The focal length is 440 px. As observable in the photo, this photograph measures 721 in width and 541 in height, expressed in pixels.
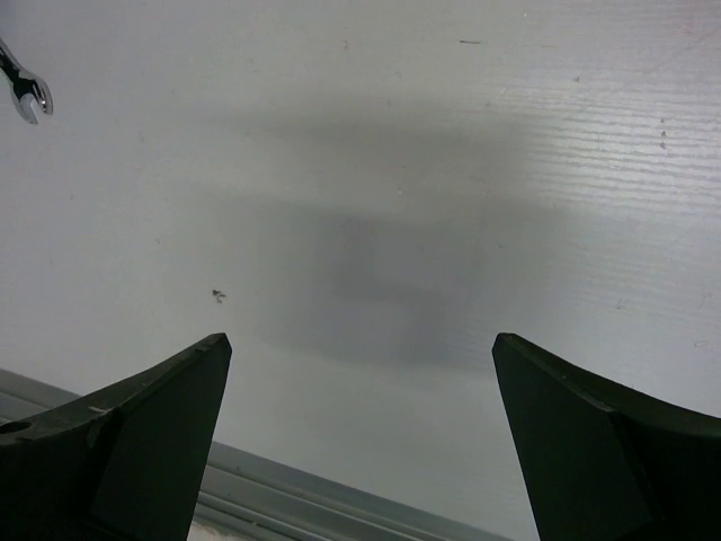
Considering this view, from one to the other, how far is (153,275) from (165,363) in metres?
0.200

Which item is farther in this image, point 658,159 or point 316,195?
point 316,195

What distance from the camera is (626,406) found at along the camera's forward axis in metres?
0.082

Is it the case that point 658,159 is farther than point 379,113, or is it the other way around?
point 379,113

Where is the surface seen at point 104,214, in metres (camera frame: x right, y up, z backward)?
(-0.176, 0.040, -0.295)

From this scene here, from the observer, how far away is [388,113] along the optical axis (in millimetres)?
224

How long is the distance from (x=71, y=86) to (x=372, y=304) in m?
0.238

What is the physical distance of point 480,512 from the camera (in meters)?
0.261

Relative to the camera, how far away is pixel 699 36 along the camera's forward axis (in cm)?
17.8

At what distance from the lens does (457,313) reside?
237 mm

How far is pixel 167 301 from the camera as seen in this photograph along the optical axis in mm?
296

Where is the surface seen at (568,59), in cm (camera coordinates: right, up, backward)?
(9.0, 9.5, -19.4)

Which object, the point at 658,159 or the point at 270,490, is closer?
the point at 658,159

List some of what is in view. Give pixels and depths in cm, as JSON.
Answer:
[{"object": "metal rail", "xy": [338, 496], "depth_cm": 29.0}]

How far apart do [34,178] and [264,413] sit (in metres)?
0.230

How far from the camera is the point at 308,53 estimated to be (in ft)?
0.755

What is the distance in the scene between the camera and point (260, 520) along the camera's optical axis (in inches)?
11.90

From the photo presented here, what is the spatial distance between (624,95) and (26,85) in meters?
0.355
